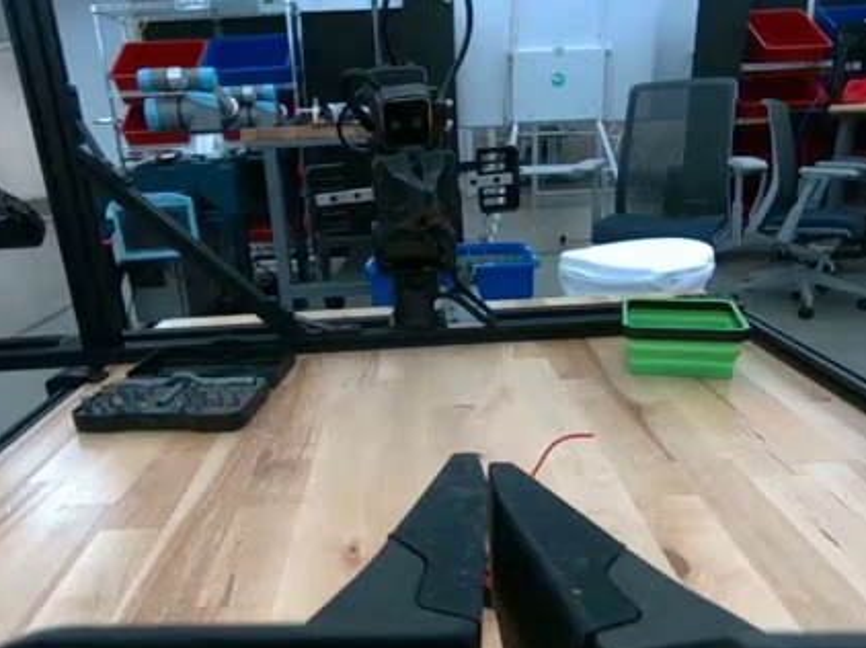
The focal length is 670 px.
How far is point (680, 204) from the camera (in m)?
2.90
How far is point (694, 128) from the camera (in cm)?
280.4
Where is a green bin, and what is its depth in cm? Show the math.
Pixel: (688, 331)
Edges: (626, 337), (748, 337)
Apparent size = 748 − 626 = 122 px
True size ≈ 10.6 cm
Depth = focal length × true size ÷ apparent size = 670 × 10.6 ÷ 122 = 58.2 cm
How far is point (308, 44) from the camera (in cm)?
376.4
